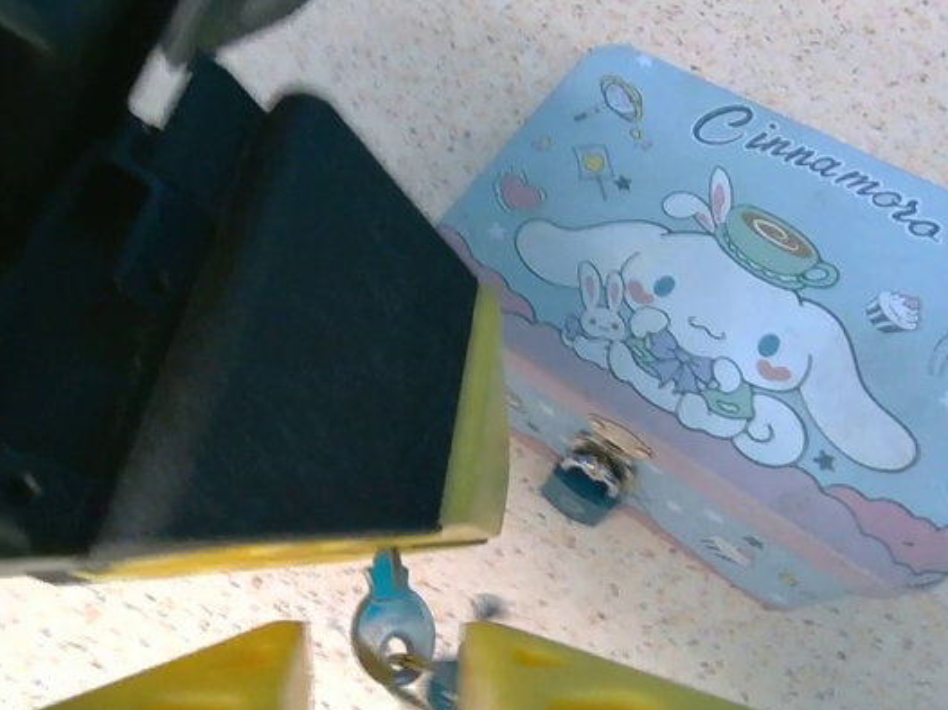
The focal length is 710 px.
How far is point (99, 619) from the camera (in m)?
0.266
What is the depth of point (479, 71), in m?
0.359
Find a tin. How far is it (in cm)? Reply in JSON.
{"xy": [697, 317], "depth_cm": 21.3}
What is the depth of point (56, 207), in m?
0.072
